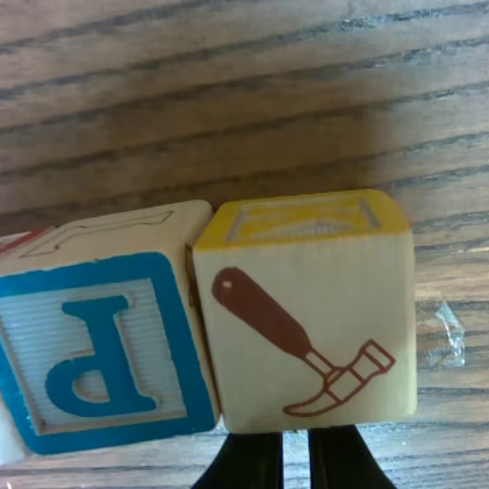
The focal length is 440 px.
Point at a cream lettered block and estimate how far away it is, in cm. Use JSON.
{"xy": [303, 258], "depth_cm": 5.9}
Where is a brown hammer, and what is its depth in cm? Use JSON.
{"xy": [239, 294], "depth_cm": 6.0}
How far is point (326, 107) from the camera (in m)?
0.08
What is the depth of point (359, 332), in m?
0.06
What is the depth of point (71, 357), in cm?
6.2
